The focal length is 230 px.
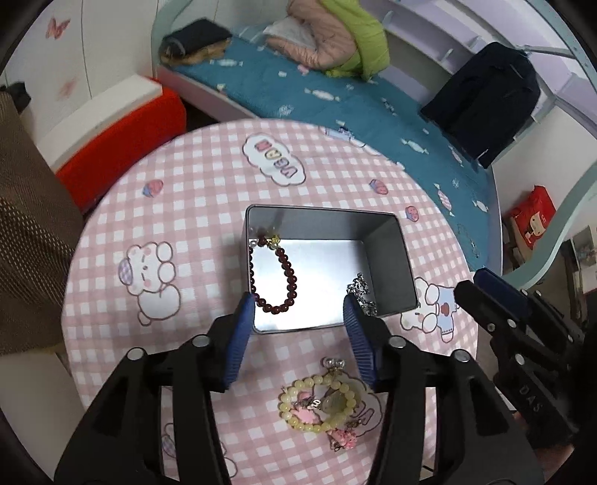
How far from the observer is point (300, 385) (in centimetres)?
18.2

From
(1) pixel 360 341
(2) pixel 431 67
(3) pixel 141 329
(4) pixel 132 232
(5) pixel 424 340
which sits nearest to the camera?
(1) pixel 360 341

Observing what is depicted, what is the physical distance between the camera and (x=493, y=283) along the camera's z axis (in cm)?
12.6

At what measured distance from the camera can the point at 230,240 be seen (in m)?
0.22

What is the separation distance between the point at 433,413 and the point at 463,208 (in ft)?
3.12

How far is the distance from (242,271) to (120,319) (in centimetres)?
13.2

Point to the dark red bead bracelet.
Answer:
[278, 278]

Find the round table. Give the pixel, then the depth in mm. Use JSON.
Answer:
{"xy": [209, 179], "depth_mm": 241}

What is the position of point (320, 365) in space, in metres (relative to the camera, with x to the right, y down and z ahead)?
(0.021, 0.120, 0.196)

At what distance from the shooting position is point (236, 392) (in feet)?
0.54

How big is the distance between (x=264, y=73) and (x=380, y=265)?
3.389 ft

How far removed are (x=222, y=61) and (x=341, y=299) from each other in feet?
3.84

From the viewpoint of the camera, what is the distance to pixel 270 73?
86.0cm

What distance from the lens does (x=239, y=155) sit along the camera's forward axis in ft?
0.87

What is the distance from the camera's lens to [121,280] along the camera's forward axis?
17.0 centimetres

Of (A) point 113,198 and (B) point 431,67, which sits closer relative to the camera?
(A) point 113,198

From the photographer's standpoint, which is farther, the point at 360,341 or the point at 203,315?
the point at 203,315

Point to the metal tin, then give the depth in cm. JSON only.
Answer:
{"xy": [388, 246], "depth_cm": 21.9}

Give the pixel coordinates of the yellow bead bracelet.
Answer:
(321, 401)

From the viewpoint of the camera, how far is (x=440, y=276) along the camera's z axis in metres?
0.28

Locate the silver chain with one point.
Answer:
(361, 293)

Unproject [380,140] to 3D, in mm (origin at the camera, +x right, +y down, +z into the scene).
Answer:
(341, -418, 854)
